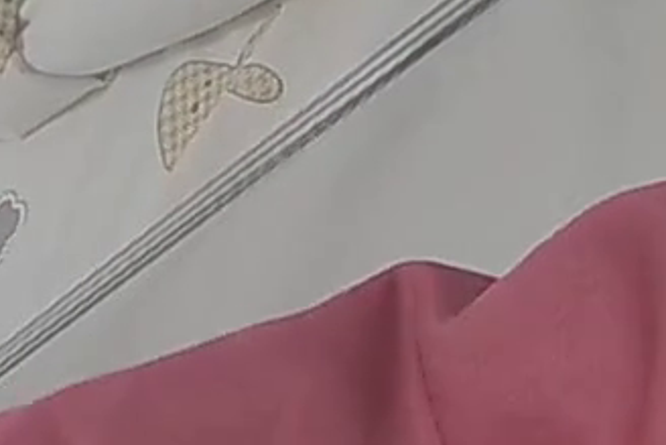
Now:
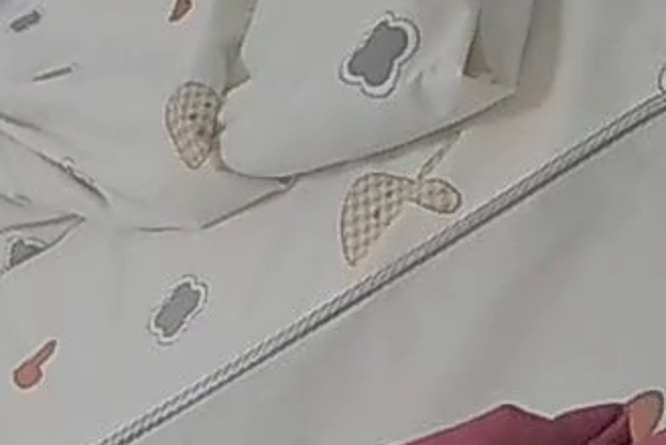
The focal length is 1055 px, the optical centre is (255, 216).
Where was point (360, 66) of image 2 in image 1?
out of view
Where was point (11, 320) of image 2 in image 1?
out of view
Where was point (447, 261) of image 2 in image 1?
[267, 158]
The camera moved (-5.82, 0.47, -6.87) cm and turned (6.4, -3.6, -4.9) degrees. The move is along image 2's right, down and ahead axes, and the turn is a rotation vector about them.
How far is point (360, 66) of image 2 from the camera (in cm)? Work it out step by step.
In image 1: out of view, so can't triangulate
Estimated depth ≈ 53.8 cm
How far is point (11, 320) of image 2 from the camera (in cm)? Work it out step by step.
In image 1: out of view, so can't triangulate
Estimated depth ≈ 78.6 cm
